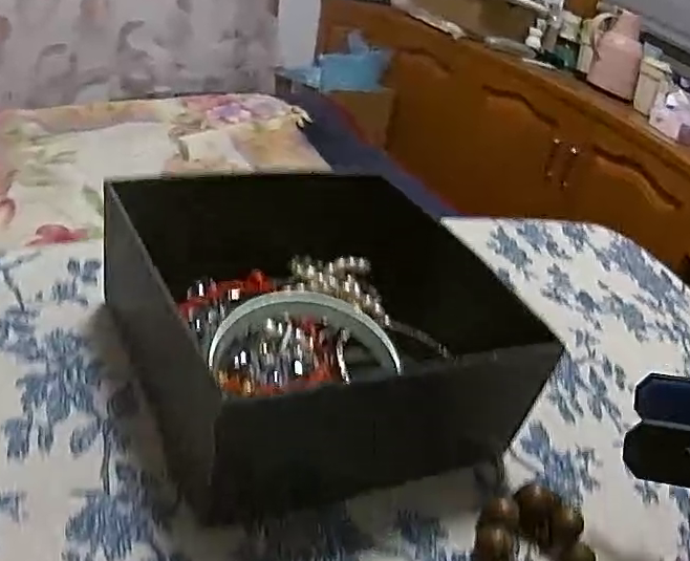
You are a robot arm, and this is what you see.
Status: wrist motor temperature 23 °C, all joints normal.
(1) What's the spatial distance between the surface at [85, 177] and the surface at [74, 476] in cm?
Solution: 92.3 centimeters
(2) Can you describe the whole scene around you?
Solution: On a white cloth with blue floral patterns, there is an open black box with shiny beads and a pale ring inside, and some large brown beads and a small dark case lie nearby. Behind it are a surface covered in flowery fabric and a patterned curtain. A brown wooden cabinet along the back has a pink jug and various containers on top.
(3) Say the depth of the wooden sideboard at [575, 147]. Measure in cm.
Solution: 150.4 centimeters
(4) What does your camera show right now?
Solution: An open black box holding beaded jewelry and a pale bangle-like ring sits on a blue-and-white floral cloth, with a wooden cabinet behind it.
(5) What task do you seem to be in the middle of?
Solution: Possibly sorting or putting away jewelry
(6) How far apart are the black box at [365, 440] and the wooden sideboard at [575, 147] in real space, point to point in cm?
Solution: 148.8 centimeters
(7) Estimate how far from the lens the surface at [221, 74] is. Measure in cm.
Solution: 215.2 centimeters
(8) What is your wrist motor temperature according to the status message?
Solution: 23 °C
